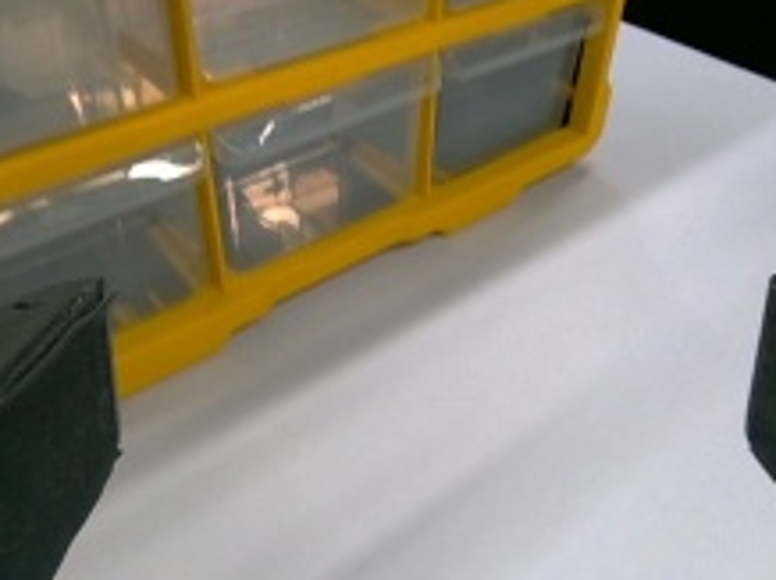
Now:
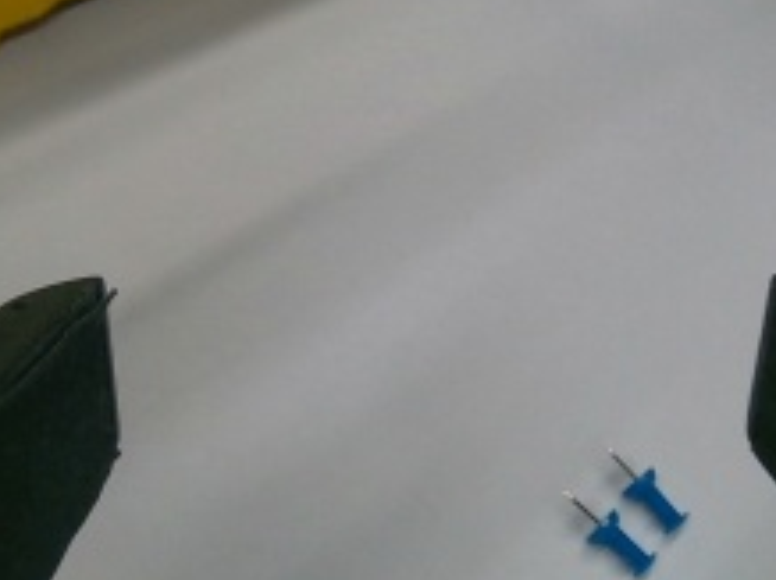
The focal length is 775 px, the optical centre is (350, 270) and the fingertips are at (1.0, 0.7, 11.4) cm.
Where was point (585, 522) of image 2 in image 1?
out of view
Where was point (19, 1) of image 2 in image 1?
[250, 307]
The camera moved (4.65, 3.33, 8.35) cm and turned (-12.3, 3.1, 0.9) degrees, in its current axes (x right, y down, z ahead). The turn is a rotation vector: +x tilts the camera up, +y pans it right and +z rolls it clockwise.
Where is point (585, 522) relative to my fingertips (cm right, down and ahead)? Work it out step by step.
Same point in image 1: out of view, so can't triangulate
Depth by eye ≈ 17.1 cm
Right of the camera = (x - centre x) * depth / focal length = (585 - 350) * 17.1 / 775 = 5.2 cm
Down from the camera = (y - centre y) * depth / focal length = (522 - 270) * 17.1 / 775 = 5.6 cm
From the fingertips = (right, down, depth) - fingertips = (5.2, 5.6, 17.1) - (1.0, 0.7, 11.4) = (4.2, 4.9, 5.7) cm
Between the fingers? no
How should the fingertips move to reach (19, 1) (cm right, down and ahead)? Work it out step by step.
Same point in image 1: (250, 307)
Lens distortion: small
With the camera's turn undone = (250, 307) rotated by (12.3, -3.1, -0.9) degrees = (205, 141)
Parallax in x = 205 - 19 = 186 px
Pixels from centre = 205 - 350 = -145 px
Depth = (focal length * move right - pixels from centre * move ahead) / parallax = (775 * 4.65 - (-145) * 8.35) / 186 = (3603.75 - (-1210.75)) / 186 = 4814.5 / 186 = 25.9 cm
Right of the camera ≈ -11.2 cm
Down from the camera ≈ -9.1 cm
From the fingertips = (right, down, depth) - fingertips = (-11.2, -9.1, 25.9) - (1.0, 0.7, 11.4) = (-12.2, -9.8, 14.5) cm
Between the fingers? no
